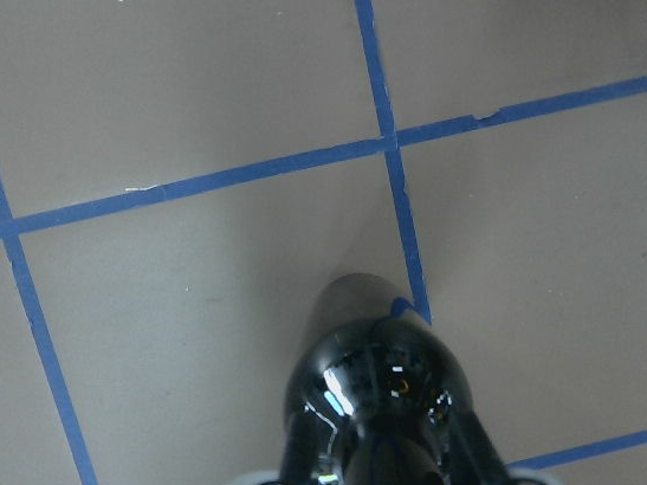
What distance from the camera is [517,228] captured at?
0.351 meters

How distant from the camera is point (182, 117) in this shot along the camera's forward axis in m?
0.335

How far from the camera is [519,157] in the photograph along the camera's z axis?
1.129 feet

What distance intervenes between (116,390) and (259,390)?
0.305ft

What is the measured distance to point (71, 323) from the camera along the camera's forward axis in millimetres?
354

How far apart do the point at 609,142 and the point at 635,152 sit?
19 mm

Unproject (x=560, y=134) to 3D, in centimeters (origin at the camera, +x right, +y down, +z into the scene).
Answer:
(15.0, -6.9, 34.2)

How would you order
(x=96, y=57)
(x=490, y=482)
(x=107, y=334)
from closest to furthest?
(x=490, y=482) < (x=96, y=57) < (x=107, y=334)

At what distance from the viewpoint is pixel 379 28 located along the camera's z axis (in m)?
0.330

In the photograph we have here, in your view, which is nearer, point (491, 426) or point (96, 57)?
point (96, 57)

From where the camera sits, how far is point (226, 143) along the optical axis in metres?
0.338

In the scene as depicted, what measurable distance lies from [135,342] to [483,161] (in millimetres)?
251

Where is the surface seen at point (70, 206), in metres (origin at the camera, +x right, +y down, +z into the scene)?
(-0.156, -0.022, 0.342)

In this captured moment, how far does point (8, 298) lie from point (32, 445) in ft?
0.329

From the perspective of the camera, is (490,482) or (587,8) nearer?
(490,482)

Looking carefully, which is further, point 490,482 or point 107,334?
point 107,334

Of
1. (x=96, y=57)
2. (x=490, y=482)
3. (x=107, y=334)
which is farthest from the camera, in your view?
(x=107, y=334)

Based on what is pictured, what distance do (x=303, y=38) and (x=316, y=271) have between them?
0.143m

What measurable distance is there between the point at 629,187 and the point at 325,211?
7.81 inches

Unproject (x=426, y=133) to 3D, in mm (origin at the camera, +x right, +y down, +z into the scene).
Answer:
(64, -68, 340)

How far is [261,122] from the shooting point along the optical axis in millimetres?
337

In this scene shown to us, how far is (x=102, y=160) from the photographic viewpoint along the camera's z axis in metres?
0.338

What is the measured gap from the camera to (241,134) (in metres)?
0.338
